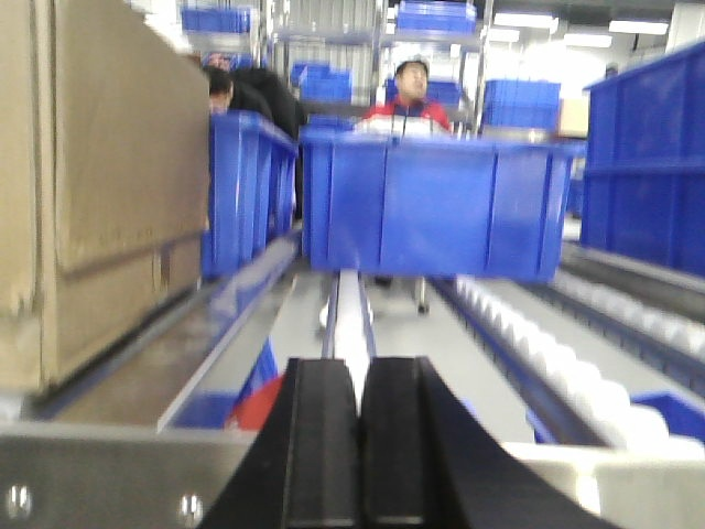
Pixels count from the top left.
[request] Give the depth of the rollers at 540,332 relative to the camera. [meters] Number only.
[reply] 0.439
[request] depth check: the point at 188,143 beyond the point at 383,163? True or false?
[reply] false
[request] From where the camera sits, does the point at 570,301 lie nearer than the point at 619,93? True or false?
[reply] true
